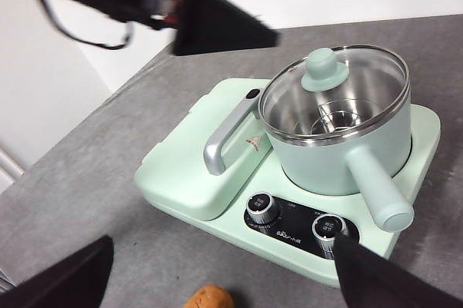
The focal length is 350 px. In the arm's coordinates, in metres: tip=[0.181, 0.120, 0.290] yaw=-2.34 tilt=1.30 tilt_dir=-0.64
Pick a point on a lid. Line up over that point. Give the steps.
Lid: pixel (341, 92)
Going straight down, the gripper lands: below the picture
Offset right in the picture ≈ 0.085 m
Offset up in the picture ≈ 0.266 m
Picture right, in the arm's axes = (cos(yaw), sin(yaw)) = (cos(-2.34), sin(-2.34)) = (-0.696, -0.718)
Picture up, in the arm's axes = (-sin(yaw), cos(yaw)) = (0.718, -0.696)
Move = offset right * picture right + offset up * picture up = 0.085 * (-0.696, -0.718) + 0.266 * (0.718, -0.696) = (0.132, -0.246) m
New position = tip + move = (0.181, 0.120) + (0.132, -0.246) = (0.313, -0.126) m
Distance to move = sqrt(0.132^2 + (-0.246)^2) = 0.279 m
Lined up before moving (within 0.02 m)? 0.279 >= 0.02, so no
